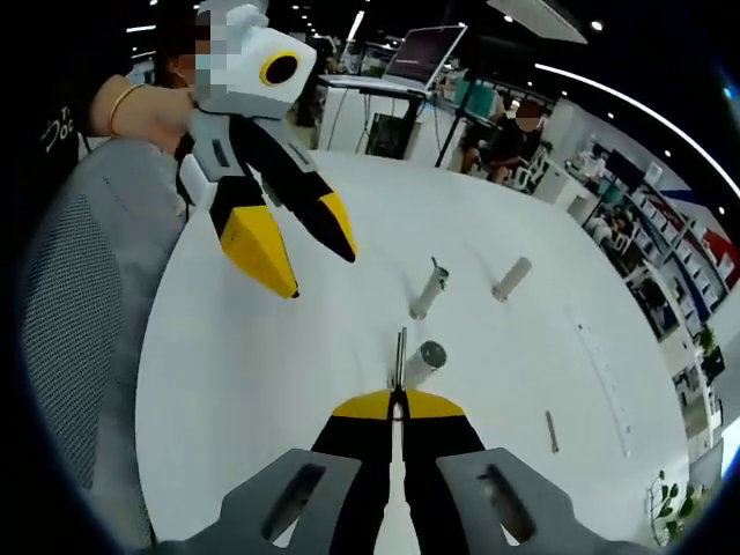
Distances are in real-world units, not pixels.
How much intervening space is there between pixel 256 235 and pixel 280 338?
0.418 feet

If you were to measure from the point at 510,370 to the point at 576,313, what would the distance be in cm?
23.5

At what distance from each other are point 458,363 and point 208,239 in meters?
0.312

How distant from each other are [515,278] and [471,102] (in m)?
1.725

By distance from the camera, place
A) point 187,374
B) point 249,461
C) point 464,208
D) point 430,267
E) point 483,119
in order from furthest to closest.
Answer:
point 483,119 → point 464,208 → point 430,267 → point 187,374 → point 249,461

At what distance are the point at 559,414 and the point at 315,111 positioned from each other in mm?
3716

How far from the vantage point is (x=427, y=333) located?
0.778 feet

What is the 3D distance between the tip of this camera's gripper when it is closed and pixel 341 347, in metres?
0.089

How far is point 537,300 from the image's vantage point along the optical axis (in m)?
0.326

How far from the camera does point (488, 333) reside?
257 millimetres

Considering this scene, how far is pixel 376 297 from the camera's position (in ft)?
0.817

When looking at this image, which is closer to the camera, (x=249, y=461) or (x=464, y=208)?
(x=249, y=461)

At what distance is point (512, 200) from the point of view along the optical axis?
59.0 cm

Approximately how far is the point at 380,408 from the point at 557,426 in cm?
25.0

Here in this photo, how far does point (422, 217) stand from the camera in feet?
1.238

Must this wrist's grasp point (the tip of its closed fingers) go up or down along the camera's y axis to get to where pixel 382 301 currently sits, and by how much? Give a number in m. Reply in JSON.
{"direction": "up", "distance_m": 0.042}

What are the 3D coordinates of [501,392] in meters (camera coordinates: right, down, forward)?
(0.116, 0.112, 0.210)

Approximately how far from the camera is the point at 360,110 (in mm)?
1565

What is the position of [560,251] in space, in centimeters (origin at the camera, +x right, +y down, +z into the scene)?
(42.2, -7.4, 48.3)

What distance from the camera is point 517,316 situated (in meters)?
0.289

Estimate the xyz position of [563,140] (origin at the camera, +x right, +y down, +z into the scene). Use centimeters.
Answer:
(383.0, -305.6, 357.0)

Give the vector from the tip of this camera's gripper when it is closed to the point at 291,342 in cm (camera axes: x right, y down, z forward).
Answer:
(-8.4, -1.0, 6.7)

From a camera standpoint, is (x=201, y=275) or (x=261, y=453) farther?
(x=201, y=275)

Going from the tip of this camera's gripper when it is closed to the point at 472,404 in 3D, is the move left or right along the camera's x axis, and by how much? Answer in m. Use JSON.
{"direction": "right", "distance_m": 0.075}

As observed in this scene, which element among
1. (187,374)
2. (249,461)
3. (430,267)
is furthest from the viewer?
(430,267)

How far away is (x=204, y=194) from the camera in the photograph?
0.254 ft

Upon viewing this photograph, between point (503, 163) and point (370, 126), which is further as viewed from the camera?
point (503, 163)
